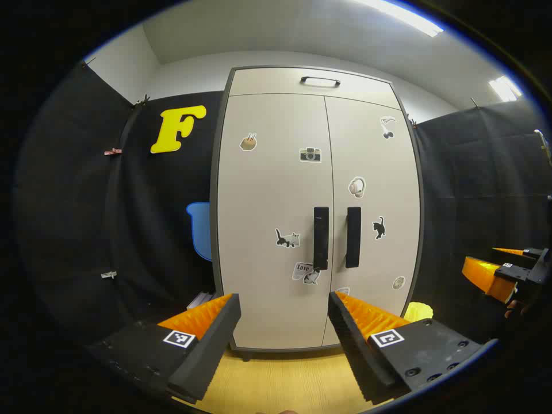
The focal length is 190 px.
The difference in camera distance, pixel (x=179, y=234) minus pixel (x=225, y=96), is 35.6 cm.
The difference in camera distance, pixel (x=159, y=113) minus the tall pale grey shoe cabinet at (x=272, y=190), is 37.2 cm.
The actual distance between the tall pale grey shoe cabinet at (x=272, y=190) and the black handle at (x=320, y=81) is close to 40.0 cm.
Taking depth into account, pixel (x=179, y=234) and pixel (x=225, y=96) are 67.6 cm apart.
The camera is separated from the black handle at (x=320, y=81) by 40.8 cm.
Pixel (x=382, y=226) has a depth from the camera of 37.9 cm.
Pixel (x=254, y=322) has a depth from the camera of 38.4 cm.
Pixel (x=214, y=173) appears at a camera distance of 39.1 cm.
